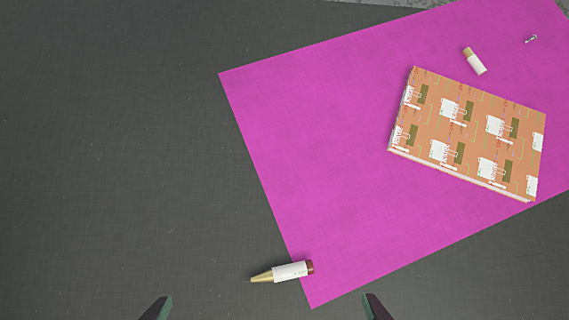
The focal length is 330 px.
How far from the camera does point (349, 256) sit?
44.7 centimetres

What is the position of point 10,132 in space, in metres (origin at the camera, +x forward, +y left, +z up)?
(0.462, 0.386, 0.038)

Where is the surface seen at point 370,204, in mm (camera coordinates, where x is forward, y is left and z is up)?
(471, -123, -63)

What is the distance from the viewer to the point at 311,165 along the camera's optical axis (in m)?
0.482

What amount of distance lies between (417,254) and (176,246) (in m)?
0.328

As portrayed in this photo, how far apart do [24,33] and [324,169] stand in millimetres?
510

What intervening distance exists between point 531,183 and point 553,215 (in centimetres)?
6.1

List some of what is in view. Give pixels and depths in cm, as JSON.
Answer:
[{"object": "bolt", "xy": [532, 38], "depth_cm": 57.8}, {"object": "battery", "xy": [474, 60], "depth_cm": 54.6}, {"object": "book", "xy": [469, 134], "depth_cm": 50.0}, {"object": "marker", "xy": [284, 272], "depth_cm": 41.6}]

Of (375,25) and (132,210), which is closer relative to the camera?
(132,210)

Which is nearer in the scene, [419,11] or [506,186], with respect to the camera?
[506,186]

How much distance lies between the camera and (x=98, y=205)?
1.448ft

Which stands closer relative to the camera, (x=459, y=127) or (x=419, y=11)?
(x=459, y=127)

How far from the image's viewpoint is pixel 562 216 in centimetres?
49.0

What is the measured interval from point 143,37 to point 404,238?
0.502 meters

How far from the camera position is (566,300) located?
45.3cm

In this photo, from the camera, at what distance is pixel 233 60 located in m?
0.525

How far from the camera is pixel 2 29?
1.670 feet

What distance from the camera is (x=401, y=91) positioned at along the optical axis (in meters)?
0.532
